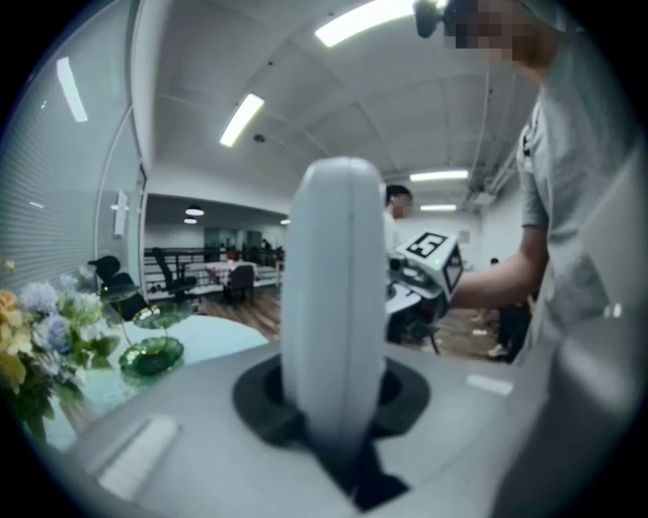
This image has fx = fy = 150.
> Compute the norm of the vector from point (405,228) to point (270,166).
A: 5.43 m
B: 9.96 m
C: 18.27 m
A
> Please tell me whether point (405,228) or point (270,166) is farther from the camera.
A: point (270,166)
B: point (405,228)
B
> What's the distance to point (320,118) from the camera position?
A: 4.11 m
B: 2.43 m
B
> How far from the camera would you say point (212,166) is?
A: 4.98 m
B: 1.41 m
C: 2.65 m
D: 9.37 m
C
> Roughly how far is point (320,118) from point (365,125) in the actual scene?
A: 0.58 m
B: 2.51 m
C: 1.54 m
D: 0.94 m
D
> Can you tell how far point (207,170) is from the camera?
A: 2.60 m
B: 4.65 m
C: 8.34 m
A
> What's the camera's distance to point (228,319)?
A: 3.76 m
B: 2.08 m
B
